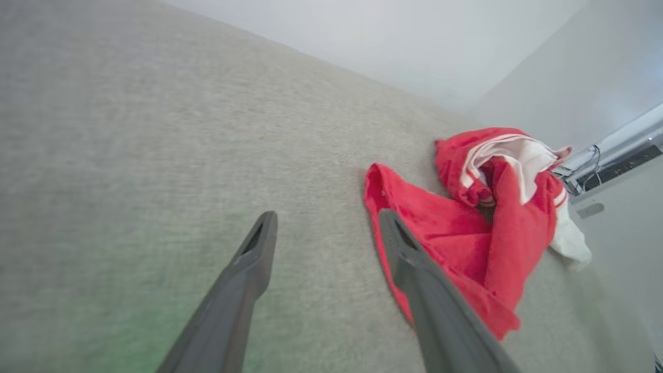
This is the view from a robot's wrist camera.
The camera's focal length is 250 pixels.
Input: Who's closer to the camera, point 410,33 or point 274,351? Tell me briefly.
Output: That's point 274,351.
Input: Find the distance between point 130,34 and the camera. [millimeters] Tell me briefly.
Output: Roughly 184 millimetres from the viewpoint.
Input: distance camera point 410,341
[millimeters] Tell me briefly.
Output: Depth: 148 millimetres.
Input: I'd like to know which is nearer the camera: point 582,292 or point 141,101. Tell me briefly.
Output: Looks like point 141,101.
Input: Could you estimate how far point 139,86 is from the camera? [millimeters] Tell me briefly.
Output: About 159 millimetres from the camera.
